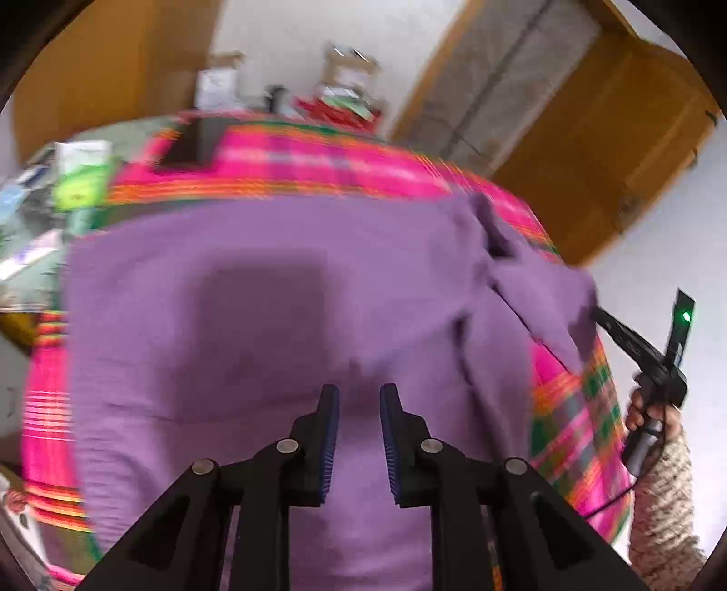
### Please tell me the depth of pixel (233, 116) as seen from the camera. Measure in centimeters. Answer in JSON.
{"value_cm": 30.4}

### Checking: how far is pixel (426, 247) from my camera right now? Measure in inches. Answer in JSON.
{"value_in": 10.0}

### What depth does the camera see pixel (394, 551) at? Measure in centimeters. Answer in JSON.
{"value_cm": 13.4}

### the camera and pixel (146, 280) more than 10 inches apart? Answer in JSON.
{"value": false}

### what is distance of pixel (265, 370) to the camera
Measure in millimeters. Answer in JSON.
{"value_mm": 157}

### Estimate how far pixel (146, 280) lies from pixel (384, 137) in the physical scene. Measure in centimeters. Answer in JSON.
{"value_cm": 137.7}

